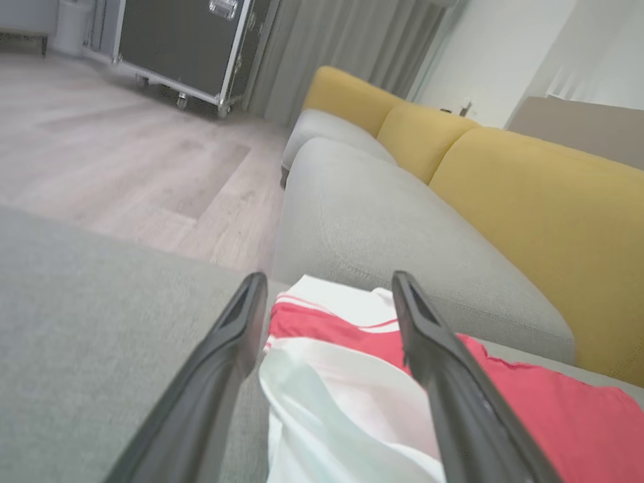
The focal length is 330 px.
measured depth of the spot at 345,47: 3.11 meters
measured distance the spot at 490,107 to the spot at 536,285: 1.41 meters
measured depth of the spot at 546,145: 1.00 meters
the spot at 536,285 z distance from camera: 0.78 meters
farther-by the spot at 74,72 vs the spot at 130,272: 1.83 meters
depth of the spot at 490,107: 1.82 meters
